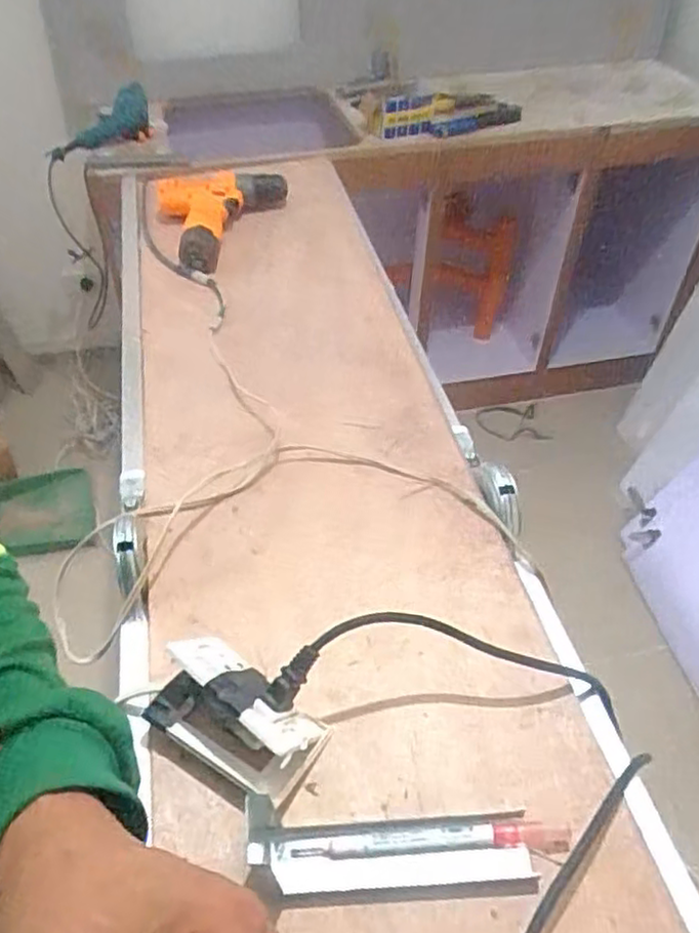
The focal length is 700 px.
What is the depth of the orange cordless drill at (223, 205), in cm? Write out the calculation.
Edge pixels: (156, 201), (286, 201)
Actual size ≈ 18.3 cm
Apparent size = 286 − 156 = 130 px
Distance = focal length × actual size / apparent size = 700 × 18.3 / 130 = 98.5 cm
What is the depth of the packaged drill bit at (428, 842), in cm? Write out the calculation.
Edge pixels: (290, 846), (569, 839)
Actual size ≈ 17.4 cm
Apparent size = √((569 − 290)² + (846 − 839)²) = 279 px
Distance = focal length × actual size / apparent size = 700 × 17.4 / 279 = 43.7 cm
